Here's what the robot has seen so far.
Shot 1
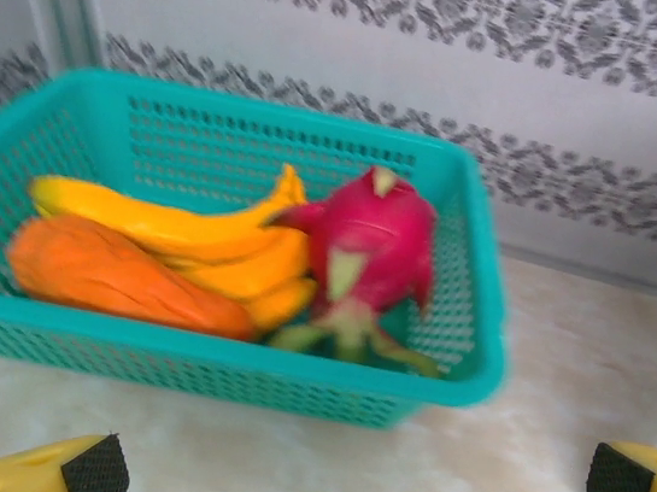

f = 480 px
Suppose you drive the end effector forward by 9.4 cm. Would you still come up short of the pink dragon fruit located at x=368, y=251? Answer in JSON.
{"result": true}
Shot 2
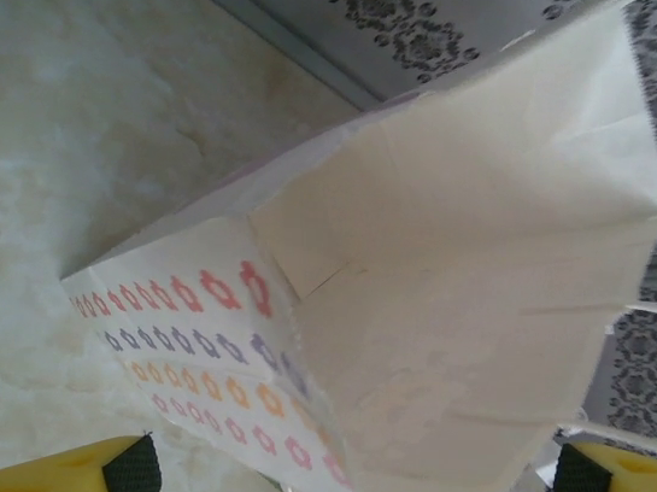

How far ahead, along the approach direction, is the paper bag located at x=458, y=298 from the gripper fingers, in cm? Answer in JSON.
{"result_cm": 18.0}
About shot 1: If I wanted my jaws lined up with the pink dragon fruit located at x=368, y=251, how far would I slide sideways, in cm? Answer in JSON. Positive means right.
{"right_cm": 0.7}
